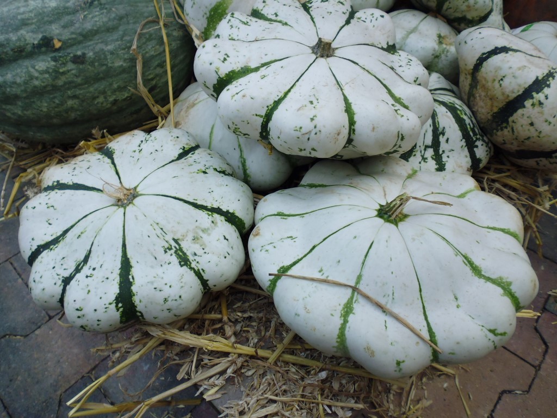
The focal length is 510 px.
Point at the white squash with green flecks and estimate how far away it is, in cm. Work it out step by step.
Location: (393, 263)
Opposite edges: (250, 237), (535, 293)
Apparent size = √((535 − 250)² + (293 − 237)²) = 290 px
Real size ≈ 24.0 cm
Distance from the camera = focal length × real size ÷ apparent size = 510 × 24.0 ÷ 290 = 42.2 cm
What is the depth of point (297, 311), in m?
0.420
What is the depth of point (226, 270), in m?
0.462
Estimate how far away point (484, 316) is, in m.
0.408
